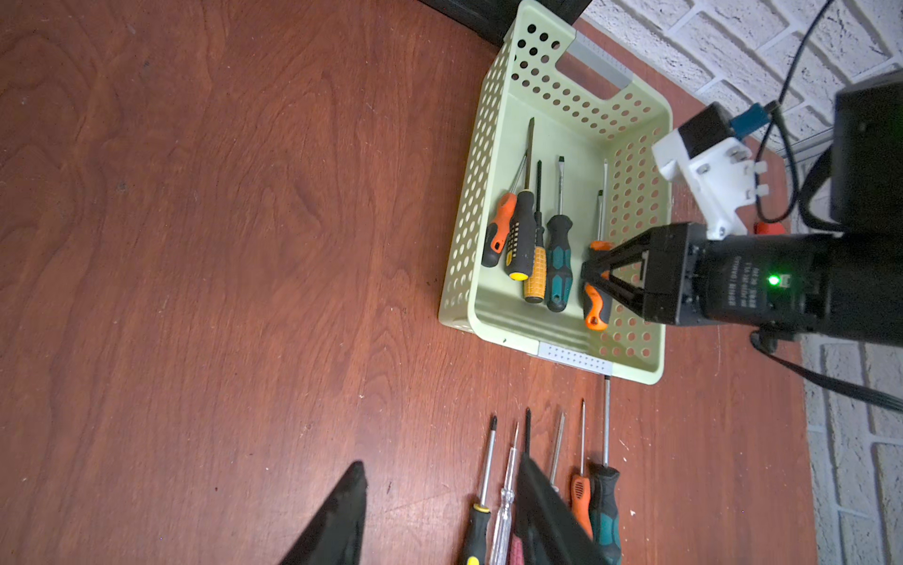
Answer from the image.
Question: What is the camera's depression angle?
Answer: 65°

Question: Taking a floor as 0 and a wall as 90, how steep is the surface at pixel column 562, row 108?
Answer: 82°

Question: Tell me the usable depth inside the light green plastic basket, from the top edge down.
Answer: 81 millimeters

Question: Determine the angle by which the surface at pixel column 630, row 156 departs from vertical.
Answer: 8°

